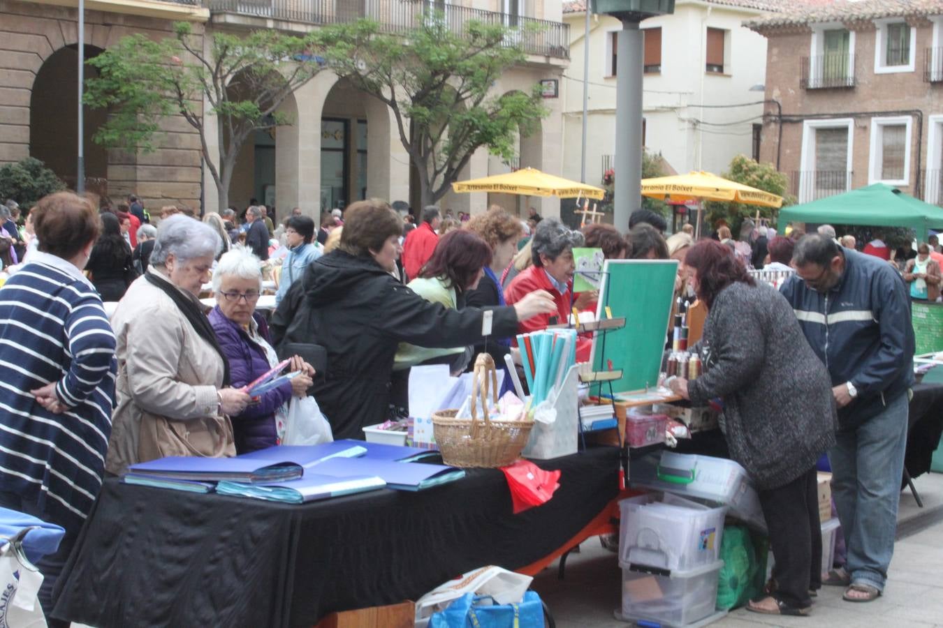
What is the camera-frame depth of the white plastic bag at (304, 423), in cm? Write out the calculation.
Edges: (281, 438), (333, 438)
Actual span across the view ≈ 20.5 cm
Apparent span = 333 - 281 = 52 px
Focal length ≈ 1240 px
Depth = focal length · actual span / apparent span = 1240 · 20.5 / 52 = 488.8 cm
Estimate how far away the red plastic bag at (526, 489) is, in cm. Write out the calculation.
Edges: (509, 489), (560, 473)
Actual span across the view ≈ 20.7 cm
Apparent span = √((560 - 509)² + (489 - 473)²) = 53 px
Depth = focal length · actual span / apparent span = 1240 · 20.7 / 53 = 484.3 cm
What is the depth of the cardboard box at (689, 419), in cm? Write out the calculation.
Edges: (652, 410), (719, 415)
Actual span across the view ≈ 32.0 cm
Apparent span = √((719 - 652)² + (415 - 410)²) = 67 px
Depth = focal length · actual span / apparent span = 1240 · 32.0 / 67 = 592.2 cm
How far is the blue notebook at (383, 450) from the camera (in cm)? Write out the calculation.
Edges: (340, 444), (440, 454)
Actual span across the view ≈ 38.4 cm
Apparent span = √((440 - 340)² + (454 - 444)²) = 100 px
Depth = focal length · actual span / apparent span = 1240 · 38.4 / 100 = 476.2 cm
